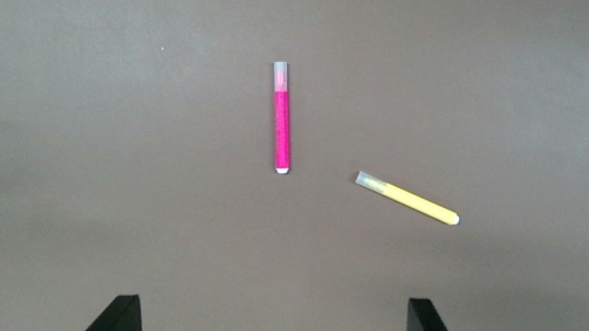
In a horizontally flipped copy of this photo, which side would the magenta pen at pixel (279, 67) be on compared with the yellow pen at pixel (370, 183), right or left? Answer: right
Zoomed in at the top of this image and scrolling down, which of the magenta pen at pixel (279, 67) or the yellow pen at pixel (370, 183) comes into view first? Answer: the magenta pen
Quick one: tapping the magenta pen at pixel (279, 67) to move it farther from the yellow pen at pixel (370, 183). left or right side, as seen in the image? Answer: right
